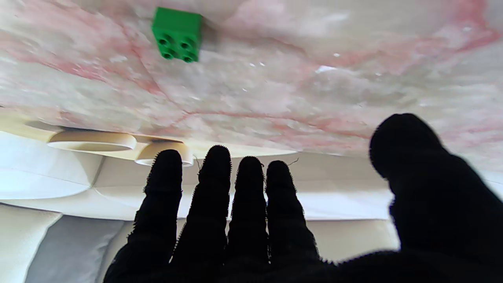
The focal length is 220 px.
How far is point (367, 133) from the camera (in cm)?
34.0
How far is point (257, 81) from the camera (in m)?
0.231
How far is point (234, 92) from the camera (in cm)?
26.2
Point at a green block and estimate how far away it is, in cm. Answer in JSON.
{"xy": [177, 24], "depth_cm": 15.3}
